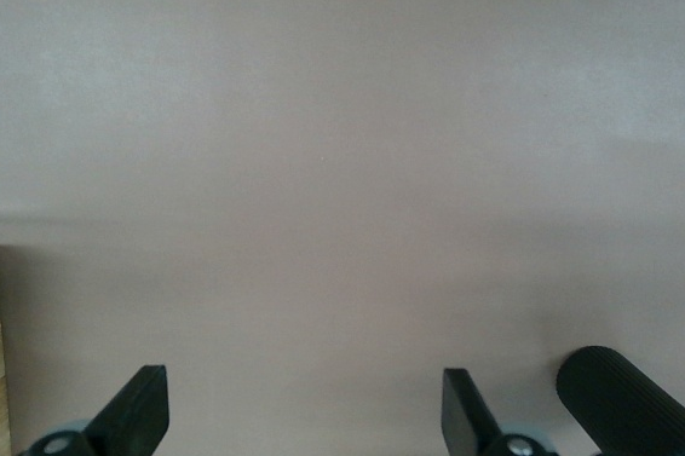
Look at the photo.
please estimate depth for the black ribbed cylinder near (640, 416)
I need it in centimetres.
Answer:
45.2 centimeters
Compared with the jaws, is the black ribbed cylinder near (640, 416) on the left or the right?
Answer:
right
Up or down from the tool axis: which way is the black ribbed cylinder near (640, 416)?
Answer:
down
